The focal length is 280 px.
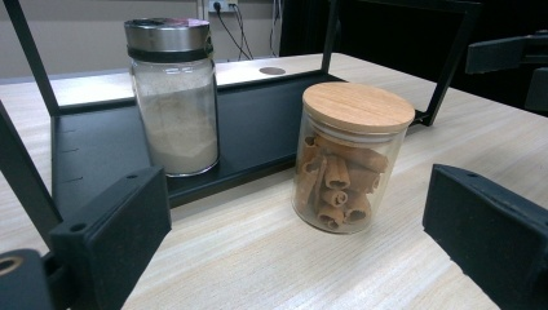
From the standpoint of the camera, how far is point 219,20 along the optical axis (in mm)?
2001

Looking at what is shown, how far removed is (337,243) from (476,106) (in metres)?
0.503

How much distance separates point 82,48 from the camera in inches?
67.87

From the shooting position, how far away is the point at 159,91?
22.2cm

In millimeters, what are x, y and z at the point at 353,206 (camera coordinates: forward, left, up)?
(216, -61, -39)

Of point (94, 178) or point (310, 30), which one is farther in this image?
point (310, 30)

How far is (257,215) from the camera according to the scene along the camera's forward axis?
0.800 ft

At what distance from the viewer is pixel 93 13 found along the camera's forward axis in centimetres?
167.1

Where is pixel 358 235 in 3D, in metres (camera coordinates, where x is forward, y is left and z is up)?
(0.232, -0.070, -0.067)

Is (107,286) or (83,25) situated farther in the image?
(83,25)

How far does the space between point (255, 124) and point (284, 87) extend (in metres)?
0.181

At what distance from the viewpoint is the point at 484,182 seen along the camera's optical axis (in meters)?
0.070

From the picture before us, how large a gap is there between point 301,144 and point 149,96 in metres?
0.128

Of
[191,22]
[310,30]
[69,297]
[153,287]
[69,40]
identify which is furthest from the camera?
[69,40]

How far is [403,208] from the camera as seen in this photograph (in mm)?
265

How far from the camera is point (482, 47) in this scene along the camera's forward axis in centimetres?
31.8

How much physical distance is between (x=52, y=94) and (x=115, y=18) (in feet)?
5.698
